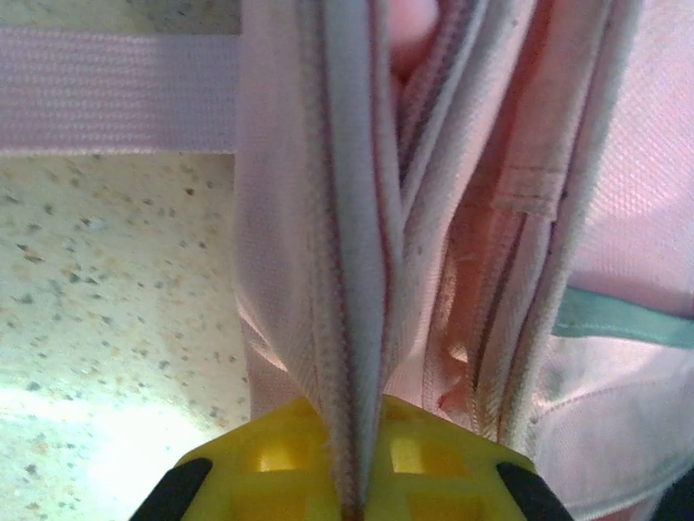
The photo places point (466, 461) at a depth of 62 mm.
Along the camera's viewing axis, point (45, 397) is 119 mm out.
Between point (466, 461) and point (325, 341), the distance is 27 mm.
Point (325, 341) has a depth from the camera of 66 mm.
